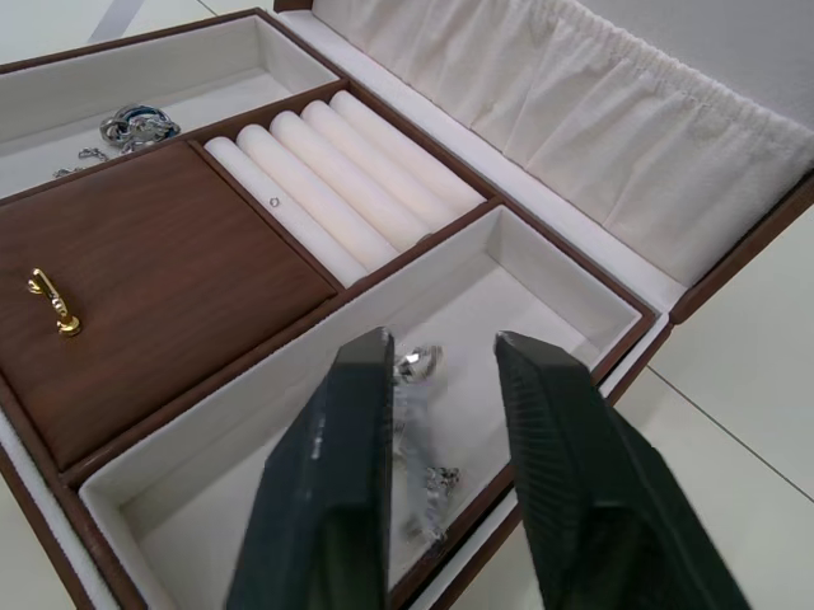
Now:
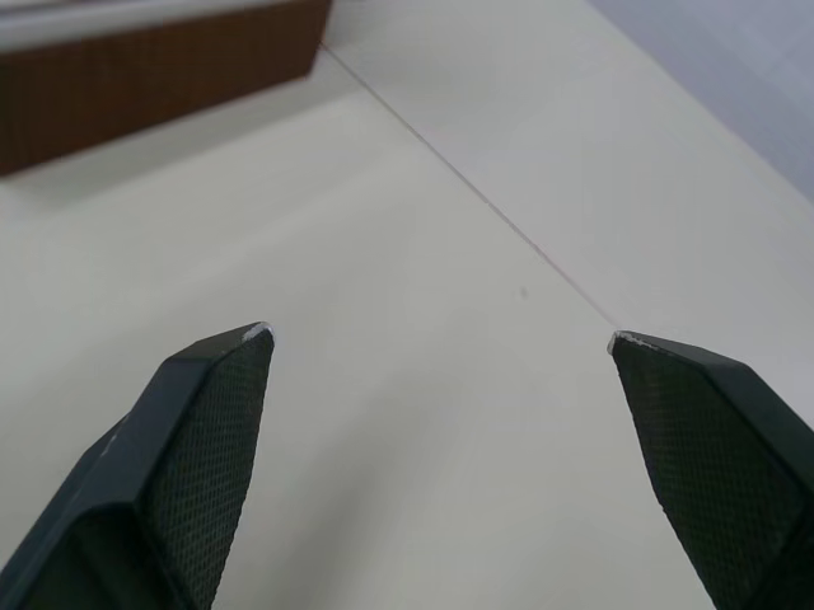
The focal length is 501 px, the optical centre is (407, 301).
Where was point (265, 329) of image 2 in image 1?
on the gripper
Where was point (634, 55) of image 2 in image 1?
out of view
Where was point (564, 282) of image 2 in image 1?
out of view
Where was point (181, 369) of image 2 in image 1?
on the gripper
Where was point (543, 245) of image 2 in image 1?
out of view
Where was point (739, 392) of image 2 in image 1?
on the gripper
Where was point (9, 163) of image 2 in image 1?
out of view
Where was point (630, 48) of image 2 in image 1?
out of view
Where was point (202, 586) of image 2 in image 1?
on the gripper
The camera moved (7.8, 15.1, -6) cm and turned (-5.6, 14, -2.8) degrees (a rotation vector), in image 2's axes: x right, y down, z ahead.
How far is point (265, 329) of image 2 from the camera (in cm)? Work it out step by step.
In image 1: it moves with the camera, so can't triangulate
Estimated depth ≈ 9.5 cm
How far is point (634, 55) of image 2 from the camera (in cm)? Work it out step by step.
In image 1: out of view, so can't triangulate
Estimated depth ≈ 48.7 cm
